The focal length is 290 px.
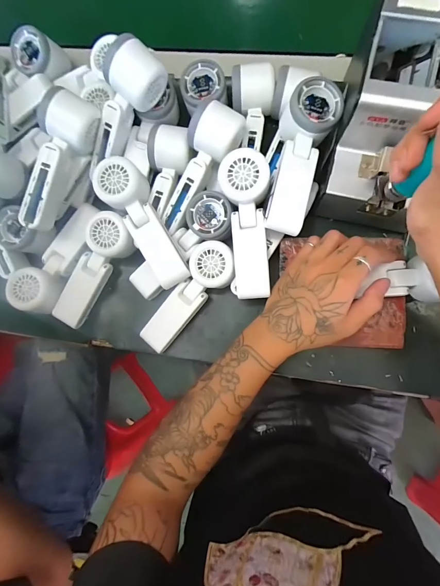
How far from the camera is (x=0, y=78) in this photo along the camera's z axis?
412 millimetres

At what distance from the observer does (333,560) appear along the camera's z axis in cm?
25.4

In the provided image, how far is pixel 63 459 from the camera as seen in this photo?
51.8 centimetres

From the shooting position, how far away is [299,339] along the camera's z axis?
310 millimetres

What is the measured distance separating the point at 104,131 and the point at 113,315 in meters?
0.24

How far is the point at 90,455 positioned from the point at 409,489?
1.11 meters

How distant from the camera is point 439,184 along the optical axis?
19.1 cm

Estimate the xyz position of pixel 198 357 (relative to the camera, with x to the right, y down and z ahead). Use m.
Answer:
(-0.031, 0.089, 0.411)

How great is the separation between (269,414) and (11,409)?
50.1 cm

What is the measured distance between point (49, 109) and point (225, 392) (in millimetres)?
383

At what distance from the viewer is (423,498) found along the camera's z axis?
0.99 metres

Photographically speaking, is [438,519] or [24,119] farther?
[438,519]

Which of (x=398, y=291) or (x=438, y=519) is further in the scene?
(x=438, y=519)

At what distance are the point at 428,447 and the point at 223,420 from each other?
109.4cm

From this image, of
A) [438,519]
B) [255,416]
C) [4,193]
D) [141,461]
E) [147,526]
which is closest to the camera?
[147,526]

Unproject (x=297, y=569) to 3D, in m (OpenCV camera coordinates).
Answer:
(0.066, 0.238, 0.254)

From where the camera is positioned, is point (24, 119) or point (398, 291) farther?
point (24, 119)

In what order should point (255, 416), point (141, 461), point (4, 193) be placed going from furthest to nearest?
point (255, 416)
point (4, 193)
point (141, 461)

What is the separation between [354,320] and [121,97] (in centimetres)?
37.9

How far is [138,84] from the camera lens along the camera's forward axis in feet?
1.10

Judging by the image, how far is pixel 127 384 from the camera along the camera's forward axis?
1.22m

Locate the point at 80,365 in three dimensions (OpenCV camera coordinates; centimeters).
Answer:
(-25.9, 13.5, 54.8)

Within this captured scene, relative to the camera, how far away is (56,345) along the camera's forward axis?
534mm
